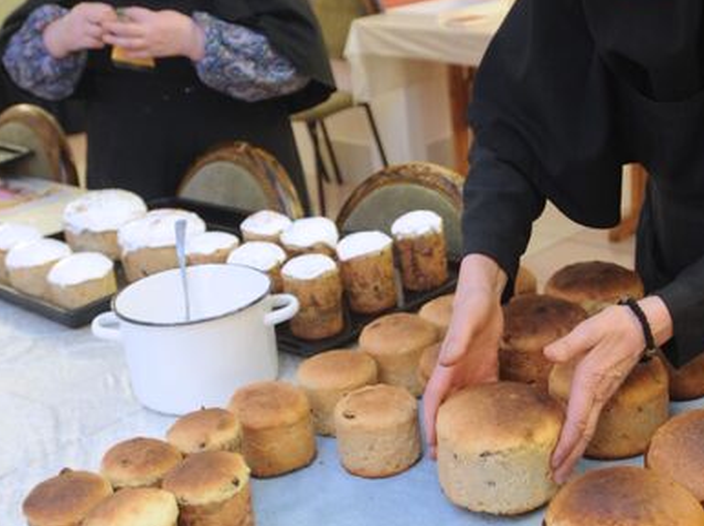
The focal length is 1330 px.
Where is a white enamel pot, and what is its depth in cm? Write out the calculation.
Pixel: (200, 338)
Edges: (99, 338), (297, 311)
Span in the image = √((297 - 99)² + (338 - 311)²) = 200 px
Actual span ≈ 23.8 cm
Distance = focal length · actual span / span in the image = 1330 · 23.8 / 200 = 158.3 cm
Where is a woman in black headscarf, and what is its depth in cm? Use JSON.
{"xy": [679, 66], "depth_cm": 149.7}
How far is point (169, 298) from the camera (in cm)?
163.2
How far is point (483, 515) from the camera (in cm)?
137.1
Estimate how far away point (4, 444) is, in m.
1.609
